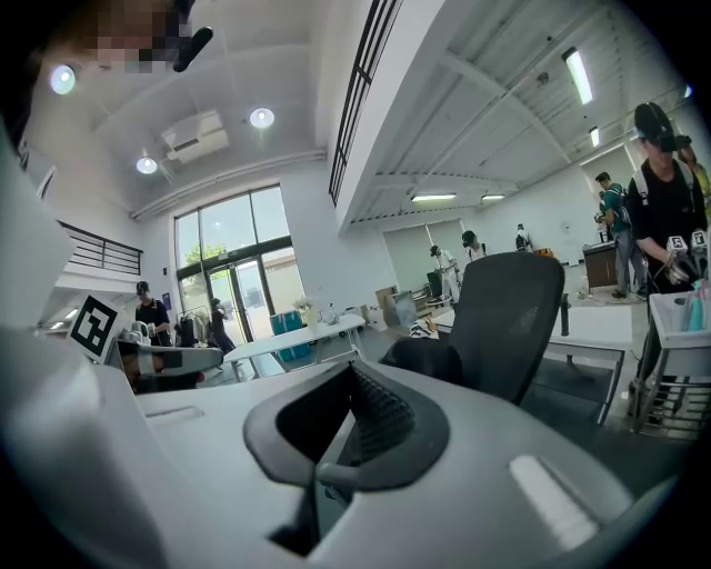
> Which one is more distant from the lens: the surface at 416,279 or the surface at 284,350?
The surface at 416,279
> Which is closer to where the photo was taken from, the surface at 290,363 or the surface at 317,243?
The surface at 290,363
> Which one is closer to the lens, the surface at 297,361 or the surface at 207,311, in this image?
The surface at 297,361
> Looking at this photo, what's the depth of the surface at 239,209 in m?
4.04 meters
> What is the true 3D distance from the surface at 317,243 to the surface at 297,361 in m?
2.76 meters
